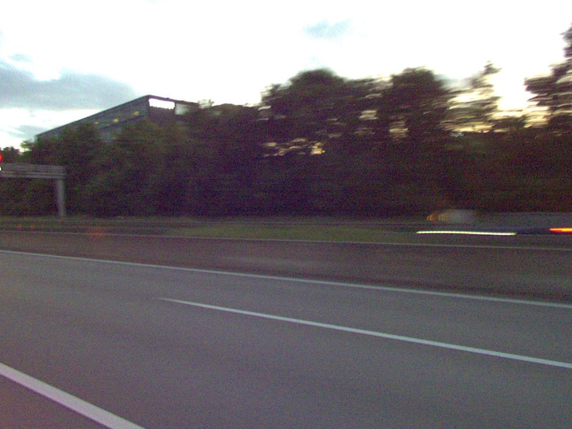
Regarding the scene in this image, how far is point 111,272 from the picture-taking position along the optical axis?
11543 millimetres

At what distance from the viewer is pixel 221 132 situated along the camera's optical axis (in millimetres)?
47702

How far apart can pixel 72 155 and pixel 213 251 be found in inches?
2454

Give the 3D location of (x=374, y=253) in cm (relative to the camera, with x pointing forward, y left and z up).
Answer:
(1029, -191, -82)

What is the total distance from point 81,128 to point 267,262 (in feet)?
224

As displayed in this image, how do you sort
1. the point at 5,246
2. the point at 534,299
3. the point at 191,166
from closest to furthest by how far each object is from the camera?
the point at 534,299
the point at 5,246
the point at 191,166

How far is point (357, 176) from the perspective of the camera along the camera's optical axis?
125 ft

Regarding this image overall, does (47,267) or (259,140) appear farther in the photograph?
(259,140)

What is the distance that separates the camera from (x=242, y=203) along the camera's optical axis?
46.4 metres

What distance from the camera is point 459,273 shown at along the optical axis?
931 cm

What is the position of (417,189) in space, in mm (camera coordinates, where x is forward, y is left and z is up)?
(37678, -10212, 1943)

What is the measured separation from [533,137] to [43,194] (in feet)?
216

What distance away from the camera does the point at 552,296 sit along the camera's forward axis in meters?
8.44

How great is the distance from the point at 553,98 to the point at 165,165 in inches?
1487

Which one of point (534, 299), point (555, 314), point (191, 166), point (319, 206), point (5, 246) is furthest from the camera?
point (191, 166)

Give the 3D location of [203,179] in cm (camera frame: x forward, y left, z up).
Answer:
(4777, 886, 366)

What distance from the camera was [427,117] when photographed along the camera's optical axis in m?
35.3

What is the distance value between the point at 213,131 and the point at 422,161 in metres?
22.2

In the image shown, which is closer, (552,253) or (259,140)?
(552,253)

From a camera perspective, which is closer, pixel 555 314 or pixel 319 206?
pixel 555 314

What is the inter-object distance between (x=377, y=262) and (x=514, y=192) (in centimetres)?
2663

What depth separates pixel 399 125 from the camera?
132 ft

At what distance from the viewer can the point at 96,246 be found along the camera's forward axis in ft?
52.5
